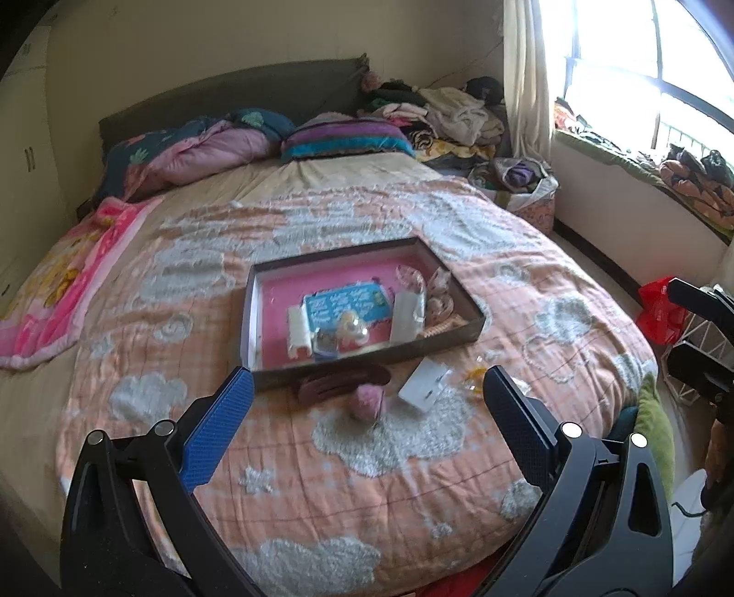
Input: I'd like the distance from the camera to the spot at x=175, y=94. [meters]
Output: Its depth is about 1.343 meters.
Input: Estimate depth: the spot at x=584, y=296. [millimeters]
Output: Depth: 425 millimeters.
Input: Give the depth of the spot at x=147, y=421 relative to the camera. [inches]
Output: Somewhere near 9.7 inches.
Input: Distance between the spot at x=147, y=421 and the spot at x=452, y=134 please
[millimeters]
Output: Just about 1939 millimeters.
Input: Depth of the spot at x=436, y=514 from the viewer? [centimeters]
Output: Its depth is about 20.4 centimeters.
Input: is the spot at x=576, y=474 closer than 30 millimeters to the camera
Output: No.
